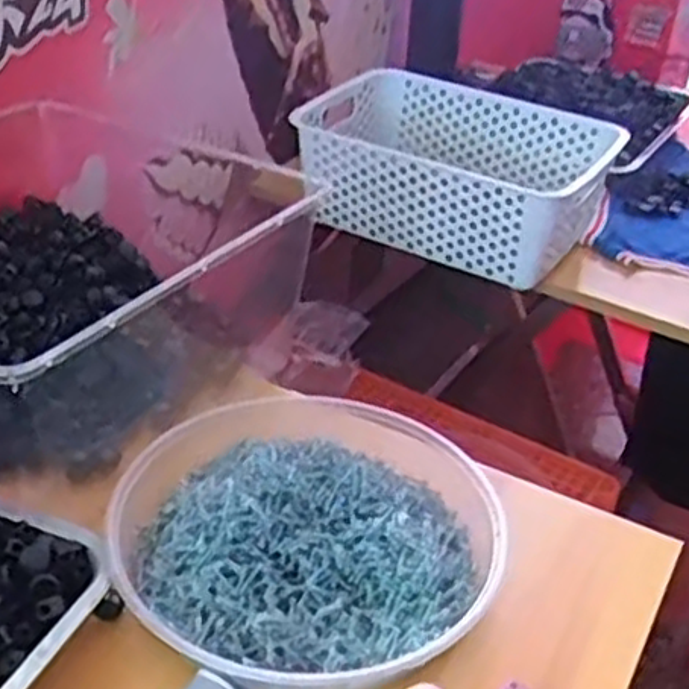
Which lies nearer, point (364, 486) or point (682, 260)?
point (364, 486)

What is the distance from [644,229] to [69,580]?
761 mm

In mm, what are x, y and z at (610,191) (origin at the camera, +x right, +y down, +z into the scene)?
(302, -171, 1077)

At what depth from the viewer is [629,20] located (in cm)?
179.8

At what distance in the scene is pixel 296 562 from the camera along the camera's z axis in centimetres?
51.8

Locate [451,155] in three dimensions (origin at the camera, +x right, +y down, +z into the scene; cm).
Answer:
(12.3, -21.6, 109.9)

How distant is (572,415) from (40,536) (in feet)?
4.029

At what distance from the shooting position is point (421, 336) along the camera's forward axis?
1.743 metres

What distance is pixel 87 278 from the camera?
717 millimetres

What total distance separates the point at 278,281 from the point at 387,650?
1.367ft

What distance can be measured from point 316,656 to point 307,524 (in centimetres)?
7.6

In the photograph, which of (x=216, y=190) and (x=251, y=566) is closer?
(x=251, y=566)

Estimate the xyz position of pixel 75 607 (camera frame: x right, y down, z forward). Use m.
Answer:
(-0.139, 0.136, 0.474)

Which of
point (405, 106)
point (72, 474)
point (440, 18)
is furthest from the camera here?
point (440, 18)

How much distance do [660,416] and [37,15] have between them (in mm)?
805

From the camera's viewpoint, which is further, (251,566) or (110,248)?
(110,248)

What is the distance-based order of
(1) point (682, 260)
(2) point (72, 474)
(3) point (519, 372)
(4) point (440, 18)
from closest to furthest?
(2) point (72, 474)
(1) point (682, 260)
(4) point (440, 18)
(3) point (519, 372)

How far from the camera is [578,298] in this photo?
0.932 m

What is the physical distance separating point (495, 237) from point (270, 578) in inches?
19.88

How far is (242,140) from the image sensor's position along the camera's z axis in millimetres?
1077

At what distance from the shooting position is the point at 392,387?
3.634ft

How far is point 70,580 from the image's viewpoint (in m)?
0.499

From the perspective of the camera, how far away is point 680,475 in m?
1.186
